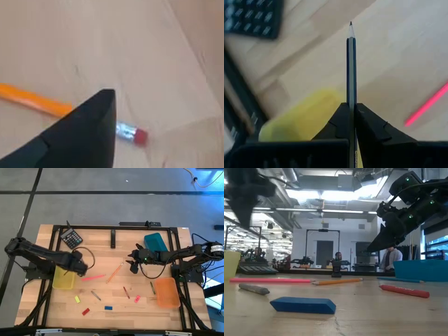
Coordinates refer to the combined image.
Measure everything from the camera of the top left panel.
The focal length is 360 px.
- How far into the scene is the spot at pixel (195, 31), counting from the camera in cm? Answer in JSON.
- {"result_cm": 21.7}
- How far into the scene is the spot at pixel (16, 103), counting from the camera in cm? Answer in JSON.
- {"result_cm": 20.4}
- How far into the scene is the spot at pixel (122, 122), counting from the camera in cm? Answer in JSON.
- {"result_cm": 19.4}
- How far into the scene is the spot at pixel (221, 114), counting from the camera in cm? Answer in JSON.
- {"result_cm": 19.1}
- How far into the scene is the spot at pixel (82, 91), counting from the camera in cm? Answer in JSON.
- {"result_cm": 20.4}
